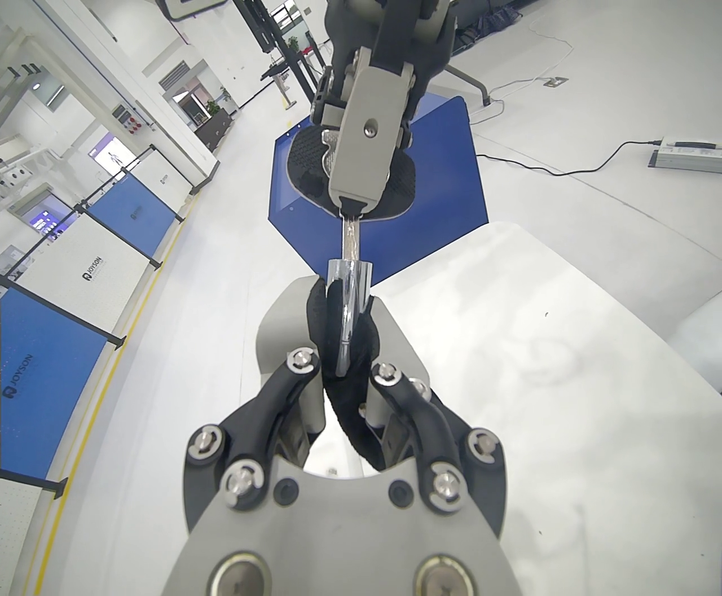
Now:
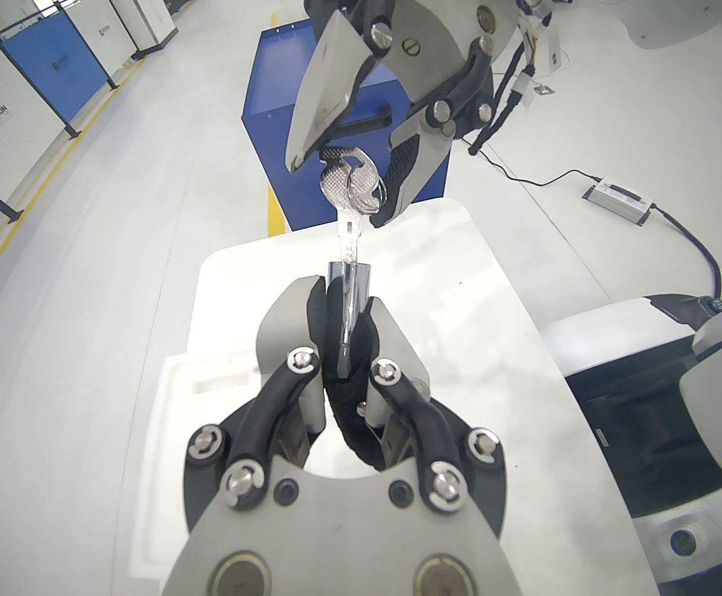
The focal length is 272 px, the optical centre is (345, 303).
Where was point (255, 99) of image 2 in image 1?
[278, 198]
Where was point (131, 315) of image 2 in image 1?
[219, 412]
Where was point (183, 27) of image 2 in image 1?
[223, 158]
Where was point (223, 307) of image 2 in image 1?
hidden
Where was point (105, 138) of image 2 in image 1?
[181, 262]
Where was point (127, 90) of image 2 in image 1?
[191, 220]
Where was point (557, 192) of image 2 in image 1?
[616, 171]
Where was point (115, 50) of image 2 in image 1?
[176, 191]
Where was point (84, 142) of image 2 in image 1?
[166, 269]
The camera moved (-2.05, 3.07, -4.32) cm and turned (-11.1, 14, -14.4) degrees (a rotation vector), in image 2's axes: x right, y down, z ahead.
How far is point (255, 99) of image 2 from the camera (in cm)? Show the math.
Match in image 1: (278, 198)
Lens distortion: too large to triangulate
Estimated depth ≈ 51.7 cm
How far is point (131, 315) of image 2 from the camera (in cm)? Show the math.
Match in image 1: (219, 412)
Lens distortion: too large to triangulate
Estimated depth ≈ 136.9 cm
